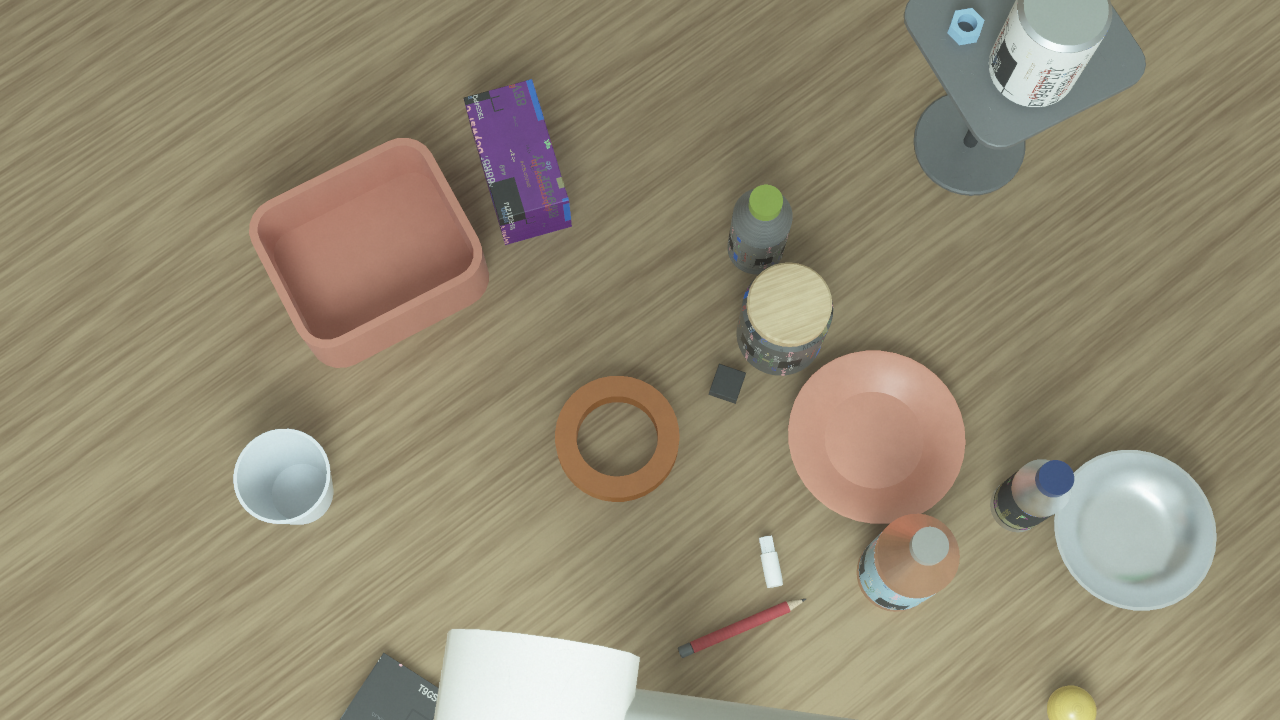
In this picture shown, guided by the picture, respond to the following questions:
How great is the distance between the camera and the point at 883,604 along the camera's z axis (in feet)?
4.61

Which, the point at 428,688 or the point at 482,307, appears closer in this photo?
the point at 428,688

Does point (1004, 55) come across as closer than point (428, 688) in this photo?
Yes

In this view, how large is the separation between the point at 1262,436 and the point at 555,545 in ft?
2.21

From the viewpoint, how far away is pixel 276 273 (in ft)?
4.72

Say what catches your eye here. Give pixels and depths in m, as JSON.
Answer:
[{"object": "pen", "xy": [738, 627], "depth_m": 1.415}]

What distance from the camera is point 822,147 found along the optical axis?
154.9cm

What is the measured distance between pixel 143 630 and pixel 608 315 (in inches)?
20.37

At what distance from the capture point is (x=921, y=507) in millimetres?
1435

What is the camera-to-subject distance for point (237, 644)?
4.658 feet

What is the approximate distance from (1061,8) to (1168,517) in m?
0.51

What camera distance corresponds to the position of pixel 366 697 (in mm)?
1395

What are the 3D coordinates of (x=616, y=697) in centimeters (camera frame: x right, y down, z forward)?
(-1.1, 16.0, 74.1)

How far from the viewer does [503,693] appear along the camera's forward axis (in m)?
0.72

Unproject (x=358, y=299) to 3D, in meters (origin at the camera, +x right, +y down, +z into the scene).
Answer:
(-0.271, -0.058, 1.502)

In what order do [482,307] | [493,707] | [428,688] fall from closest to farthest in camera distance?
1. [493,707]
2. [428,688]
3. [482,307]

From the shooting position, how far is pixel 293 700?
4.616 feet

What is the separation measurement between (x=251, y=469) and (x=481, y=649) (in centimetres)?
72.5
